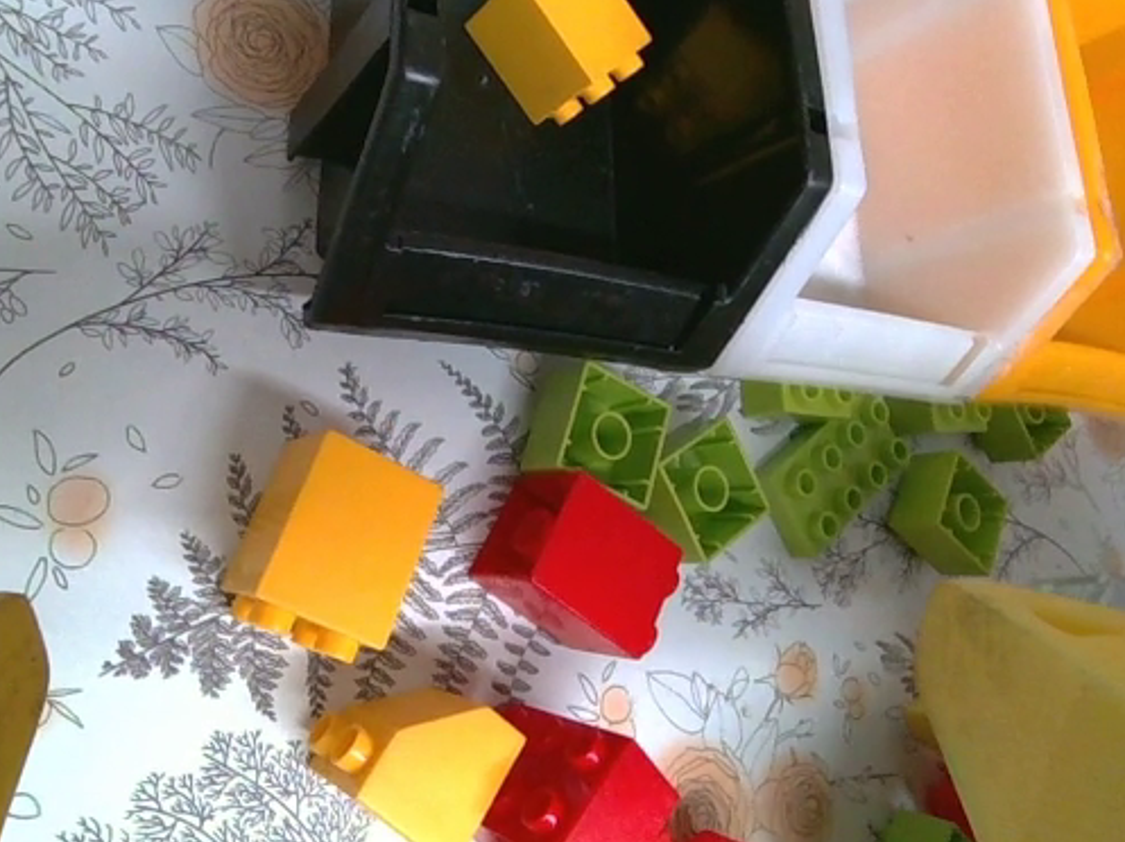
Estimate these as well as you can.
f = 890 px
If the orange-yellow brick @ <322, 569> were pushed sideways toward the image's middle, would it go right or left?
right

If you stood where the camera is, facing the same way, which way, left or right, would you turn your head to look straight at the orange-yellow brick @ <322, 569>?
left

